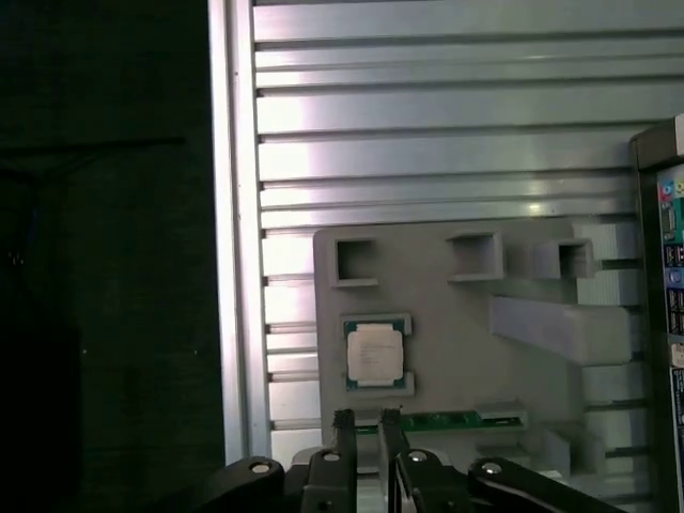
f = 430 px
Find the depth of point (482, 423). 325 millimeters.
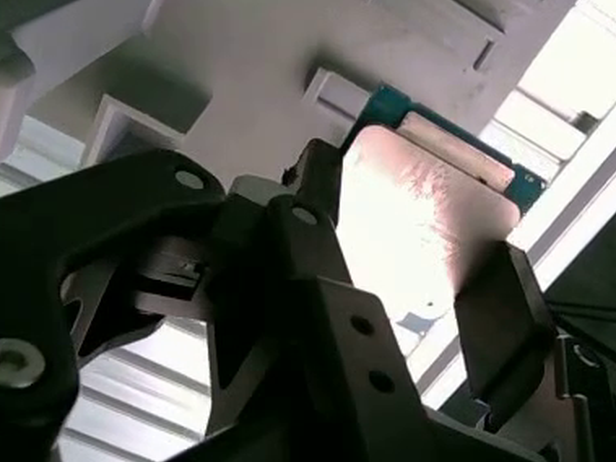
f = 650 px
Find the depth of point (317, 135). 287 millimeters.
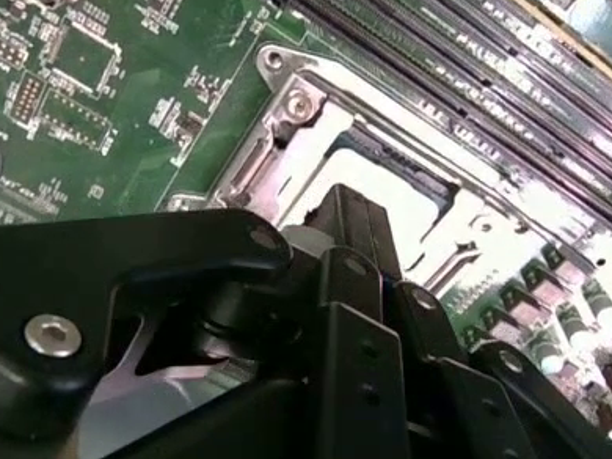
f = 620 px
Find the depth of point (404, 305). 123 millimeters.
